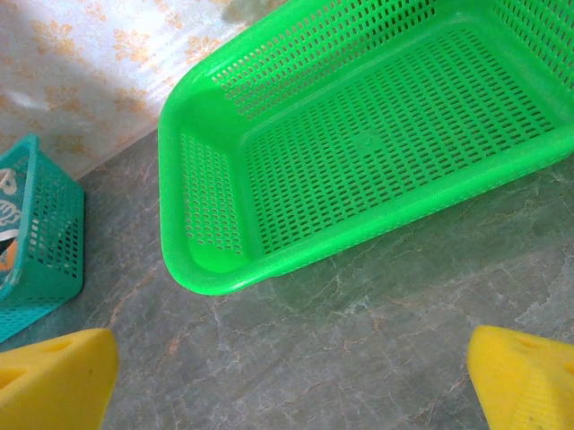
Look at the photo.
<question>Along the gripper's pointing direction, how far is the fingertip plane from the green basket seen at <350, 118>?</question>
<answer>Something like 312 mm.</answer>
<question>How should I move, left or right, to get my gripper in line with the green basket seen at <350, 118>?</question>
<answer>Confirmed: right.</answer>
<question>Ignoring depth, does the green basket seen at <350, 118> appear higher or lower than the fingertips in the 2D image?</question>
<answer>In the 2D image, the green basket seen at <350, 118> appears higher than the fingertips.</answer>
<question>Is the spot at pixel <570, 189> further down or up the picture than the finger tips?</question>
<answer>In the picture, the spot at pixel <570, 189> appears further up.</answer>
